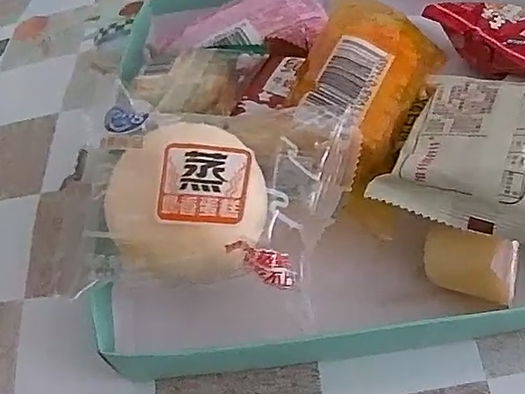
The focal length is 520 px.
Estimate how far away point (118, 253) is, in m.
0.16
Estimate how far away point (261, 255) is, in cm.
16.0
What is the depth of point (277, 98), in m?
0.24
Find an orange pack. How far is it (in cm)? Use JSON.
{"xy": [368, 80], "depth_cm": 19.9}
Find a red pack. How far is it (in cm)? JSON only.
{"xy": [498, 38], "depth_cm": 25.5}
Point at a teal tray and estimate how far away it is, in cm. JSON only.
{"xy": [410, 332], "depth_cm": 18.8}
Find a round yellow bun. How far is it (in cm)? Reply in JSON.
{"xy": [187, 210], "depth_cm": 15.7}
